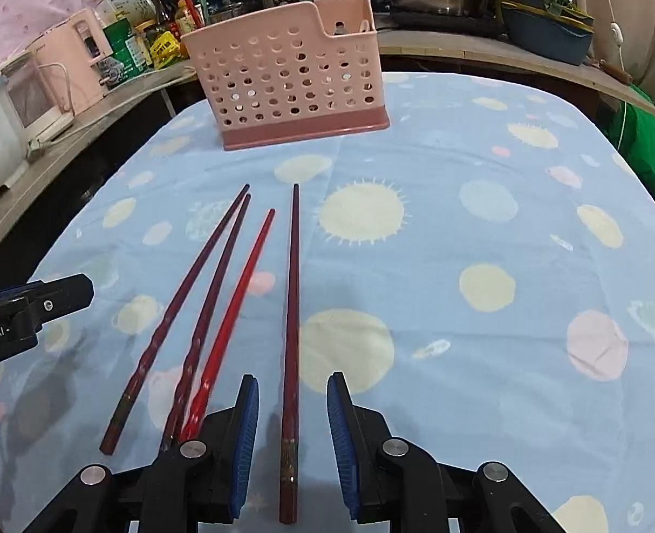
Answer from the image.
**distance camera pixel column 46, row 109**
The depth is 49 cm.

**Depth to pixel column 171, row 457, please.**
6 cm.

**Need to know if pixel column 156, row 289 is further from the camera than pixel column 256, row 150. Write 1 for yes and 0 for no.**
0

